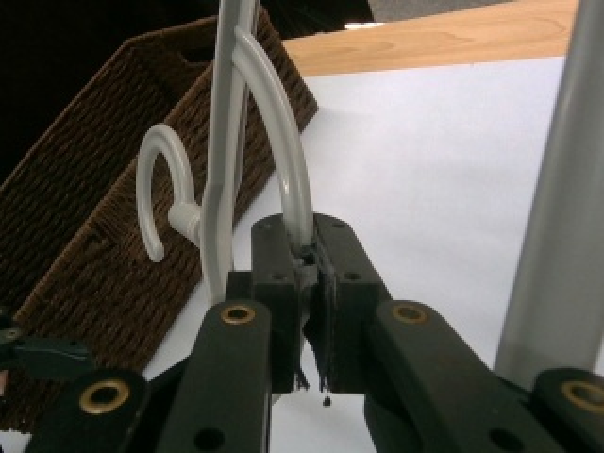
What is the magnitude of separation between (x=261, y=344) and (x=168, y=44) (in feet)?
1.564

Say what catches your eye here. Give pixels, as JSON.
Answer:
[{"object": "pale straight bar", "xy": [589, 189]}]

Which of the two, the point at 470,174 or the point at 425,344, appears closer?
the point at 425,344

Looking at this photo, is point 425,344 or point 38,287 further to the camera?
point 38,287

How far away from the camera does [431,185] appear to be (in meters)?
0.301

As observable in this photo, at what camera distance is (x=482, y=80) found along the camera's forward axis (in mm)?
331

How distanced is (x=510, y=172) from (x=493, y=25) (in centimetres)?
18.9

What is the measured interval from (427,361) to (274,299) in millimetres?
30

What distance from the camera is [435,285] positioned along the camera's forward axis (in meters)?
0.261

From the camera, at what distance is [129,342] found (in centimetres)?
32.0

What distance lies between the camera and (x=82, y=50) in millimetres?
914

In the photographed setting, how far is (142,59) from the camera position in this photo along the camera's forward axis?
0.507 meters

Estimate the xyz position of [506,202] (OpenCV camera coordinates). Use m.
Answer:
(0.126, -0.015, 0.267)

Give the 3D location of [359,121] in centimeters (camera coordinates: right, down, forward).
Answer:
(5.1, -9.4, 37.6)

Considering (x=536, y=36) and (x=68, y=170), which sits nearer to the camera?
(x=536, y=36)

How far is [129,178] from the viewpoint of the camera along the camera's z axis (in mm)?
288

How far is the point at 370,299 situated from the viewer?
0.080 metres

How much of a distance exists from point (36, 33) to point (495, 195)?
98.6 centimetres
